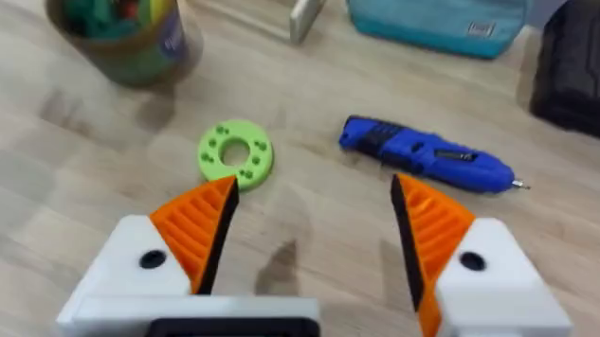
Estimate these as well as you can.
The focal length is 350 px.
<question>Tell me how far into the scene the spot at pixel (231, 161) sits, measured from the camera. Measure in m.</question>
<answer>The depth is 0.428 meters.</answer>
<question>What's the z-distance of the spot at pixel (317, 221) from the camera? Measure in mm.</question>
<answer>Its depth is about 408 millimeters.</answer>
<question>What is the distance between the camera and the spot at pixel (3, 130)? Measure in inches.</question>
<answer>The spot at pixel (3, 130) sits about 17.4 inches away.</answer>
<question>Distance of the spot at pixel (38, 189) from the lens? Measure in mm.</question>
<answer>Close to 417 millimeters.</answer>
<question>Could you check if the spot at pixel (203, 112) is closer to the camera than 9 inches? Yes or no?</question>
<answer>no</answer>
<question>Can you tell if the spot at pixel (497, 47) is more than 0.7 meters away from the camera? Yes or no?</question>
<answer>no</answer>
